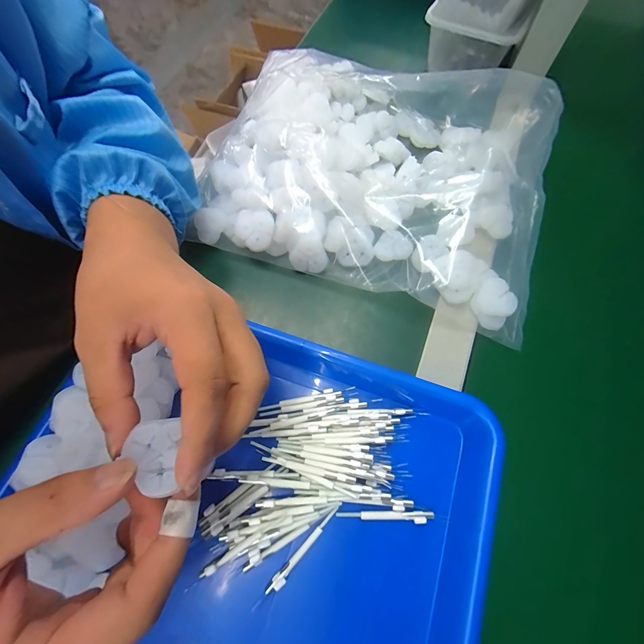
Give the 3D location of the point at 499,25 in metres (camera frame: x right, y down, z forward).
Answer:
(0.200, -0.334, 0.344)

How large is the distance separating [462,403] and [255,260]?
0.231 metres

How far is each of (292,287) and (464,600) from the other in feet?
0.930

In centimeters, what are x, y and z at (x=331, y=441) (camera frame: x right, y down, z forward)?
(0.7, 9.2, 23.6)

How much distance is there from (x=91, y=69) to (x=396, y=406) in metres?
0.359

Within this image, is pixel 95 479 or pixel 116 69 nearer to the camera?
pixel 95 479

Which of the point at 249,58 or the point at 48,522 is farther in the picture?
the point at 249,58

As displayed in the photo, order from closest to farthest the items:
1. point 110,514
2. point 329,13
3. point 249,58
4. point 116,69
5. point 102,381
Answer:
point 102,381
point 110,514
point 116,69
point 329,13
point 249,58

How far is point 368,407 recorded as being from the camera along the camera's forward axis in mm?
253

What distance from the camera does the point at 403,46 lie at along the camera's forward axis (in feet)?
1.443

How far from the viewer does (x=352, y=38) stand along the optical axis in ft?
1.837

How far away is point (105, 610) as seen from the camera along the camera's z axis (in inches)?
4.67

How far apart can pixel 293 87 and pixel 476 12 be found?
0.719ft

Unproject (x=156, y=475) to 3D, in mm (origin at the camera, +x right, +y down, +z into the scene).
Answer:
(-83, 77, 152)

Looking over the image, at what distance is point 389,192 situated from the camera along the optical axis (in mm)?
292

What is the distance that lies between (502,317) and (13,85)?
1.273 ft

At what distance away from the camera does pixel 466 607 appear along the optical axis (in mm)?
215

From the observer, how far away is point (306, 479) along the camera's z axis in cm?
22.8

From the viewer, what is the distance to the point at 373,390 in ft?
0.856

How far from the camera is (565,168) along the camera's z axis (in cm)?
81.6

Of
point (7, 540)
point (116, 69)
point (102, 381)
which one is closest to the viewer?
point (7, 540)

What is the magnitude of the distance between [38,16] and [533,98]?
0.449 m

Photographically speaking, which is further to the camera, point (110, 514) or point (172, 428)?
point (110, 514)
